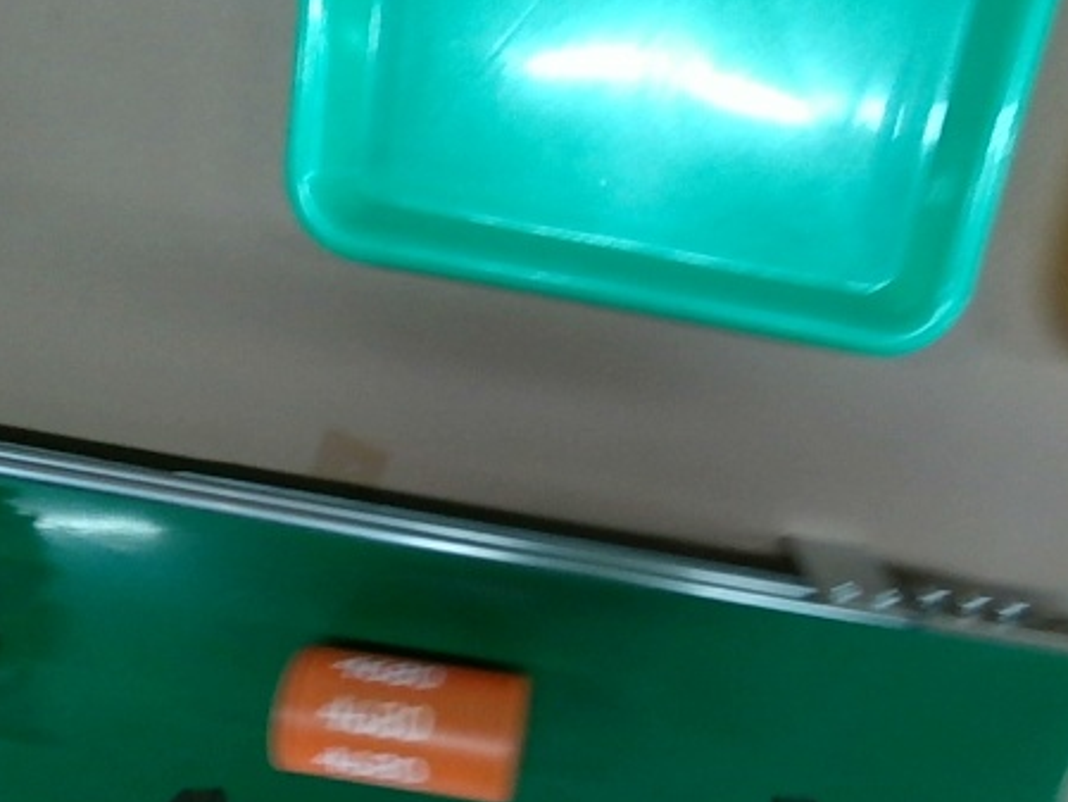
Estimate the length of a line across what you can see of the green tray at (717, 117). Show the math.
True size: about 25.2 cm
Opposite edges: (291, 132), (1014, 132)
Apparent size = 1014 - 291 = 723 px
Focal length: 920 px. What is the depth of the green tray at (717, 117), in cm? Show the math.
Distance from the camera = focal length * true size / apparent size = 920 * 25.2 / 723 = 32.1 cm
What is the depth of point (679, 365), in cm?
36.7
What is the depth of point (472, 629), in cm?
33.5
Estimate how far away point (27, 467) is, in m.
0.332
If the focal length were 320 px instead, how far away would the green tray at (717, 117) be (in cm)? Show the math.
Distance from the camera = focal length * true size / apparent size = 320 * 25.2 / 723 = 11.2 cm
